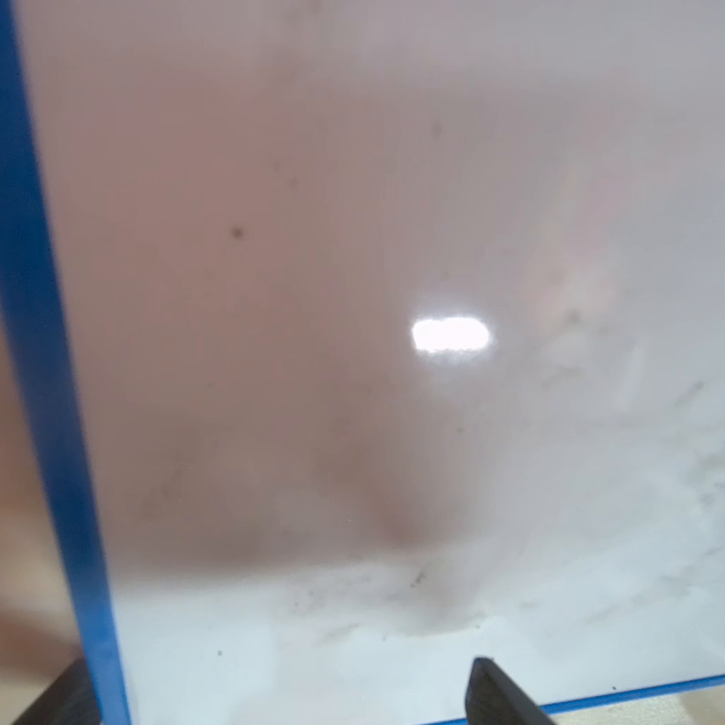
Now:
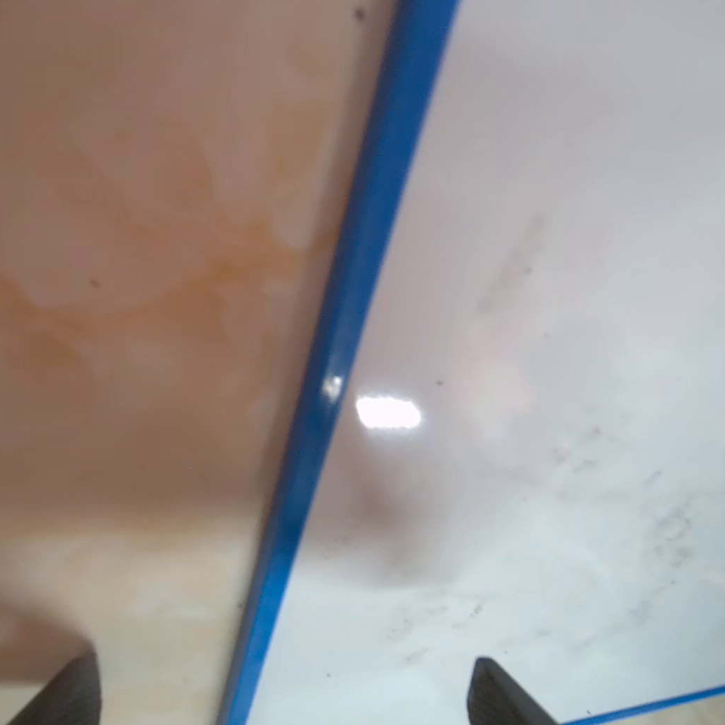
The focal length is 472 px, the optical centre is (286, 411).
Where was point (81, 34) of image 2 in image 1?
out of view
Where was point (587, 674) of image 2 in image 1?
[616, 645]
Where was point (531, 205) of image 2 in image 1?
out of view
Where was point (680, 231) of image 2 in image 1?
out of view
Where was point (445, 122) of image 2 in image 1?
out of view
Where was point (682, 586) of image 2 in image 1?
out of view
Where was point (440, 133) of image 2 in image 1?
out of view
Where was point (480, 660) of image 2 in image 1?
on the gripper
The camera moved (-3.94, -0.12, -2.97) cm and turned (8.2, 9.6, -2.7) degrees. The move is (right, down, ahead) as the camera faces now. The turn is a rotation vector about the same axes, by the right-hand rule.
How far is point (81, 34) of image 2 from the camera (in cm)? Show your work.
Match in image 1: out of view, so can't triangulate
Depth by eye ~ 4.8 cm
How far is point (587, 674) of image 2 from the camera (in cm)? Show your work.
Match in image 1: (616, 645)
Lens distortion: small, but non-square pixels can throw off triangulation
Depth by eye ~ 16.9 cm
